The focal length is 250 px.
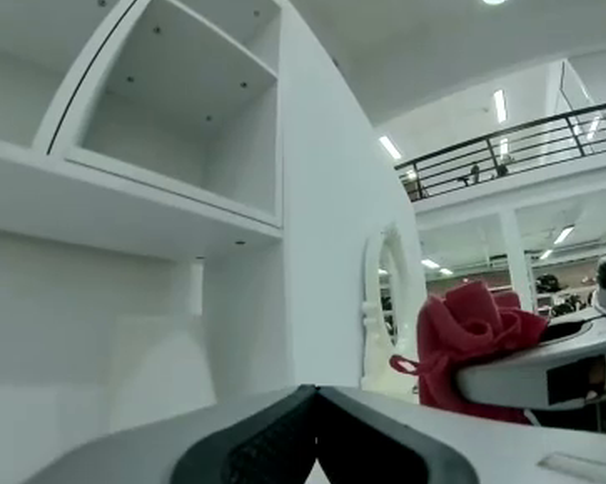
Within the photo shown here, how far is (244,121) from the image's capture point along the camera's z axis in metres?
0.45

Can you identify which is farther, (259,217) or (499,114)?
(499,114)

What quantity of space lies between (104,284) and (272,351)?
0.29m

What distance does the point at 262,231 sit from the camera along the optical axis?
30.3 centimetres

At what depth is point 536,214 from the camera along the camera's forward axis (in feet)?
9.67

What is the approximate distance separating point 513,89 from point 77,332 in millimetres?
6070

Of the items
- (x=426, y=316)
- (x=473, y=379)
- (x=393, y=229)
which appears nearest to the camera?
(x=473, y=379)

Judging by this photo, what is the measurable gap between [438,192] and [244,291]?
443.3cm

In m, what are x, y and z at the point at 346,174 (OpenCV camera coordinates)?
(0.196, -0.310, 1.128)

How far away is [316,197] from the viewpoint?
880 mm

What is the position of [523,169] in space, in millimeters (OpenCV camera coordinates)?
(3359, -1196, 3094)

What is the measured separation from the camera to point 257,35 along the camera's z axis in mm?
529

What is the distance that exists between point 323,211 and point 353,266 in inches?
10.71

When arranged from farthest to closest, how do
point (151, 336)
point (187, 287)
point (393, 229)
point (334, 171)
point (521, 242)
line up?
point (521, 242) → point (393, 229) → point (334, 171) → point (187, 287) → point (151, 336)

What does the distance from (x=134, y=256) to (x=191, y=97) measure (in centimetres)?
28.8

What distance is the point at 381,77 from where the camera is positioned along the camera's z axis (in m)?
4.20

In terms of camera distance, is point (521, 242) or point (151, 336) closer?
point (151, 336)

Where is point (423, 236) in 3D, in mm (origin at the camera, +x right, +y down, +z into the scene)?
(2035, -124, 4036)

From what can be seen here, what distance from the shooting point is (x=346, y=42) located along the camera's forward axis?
3754 mm

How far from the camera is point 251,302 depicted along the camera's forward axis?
1.140 feet

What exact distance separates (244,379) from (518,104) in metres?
6.06

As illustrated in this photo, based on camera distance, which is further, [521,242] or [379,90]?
[379,90]

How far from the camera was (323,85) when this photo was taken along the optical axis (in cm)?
115.5
